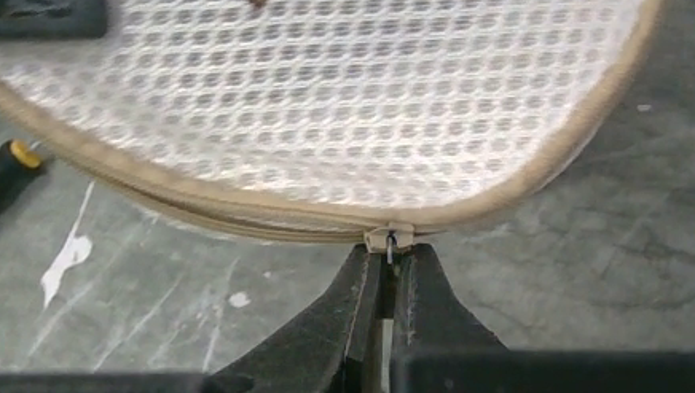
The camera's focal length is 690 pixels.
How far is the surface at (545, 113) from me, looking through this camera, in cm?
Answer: 13.6 cm
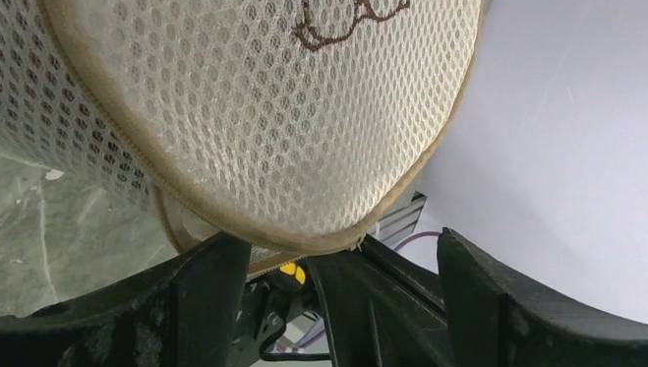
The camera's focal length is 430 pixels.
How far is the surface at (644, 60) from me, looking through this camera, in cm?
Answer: 50.2 cm
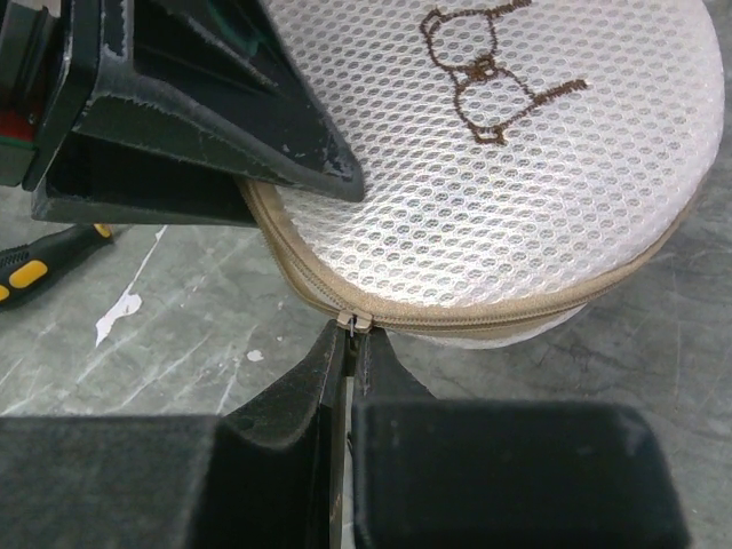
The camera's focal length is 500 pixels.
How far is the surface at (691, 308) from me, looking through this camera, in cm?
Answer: 23.1 cm
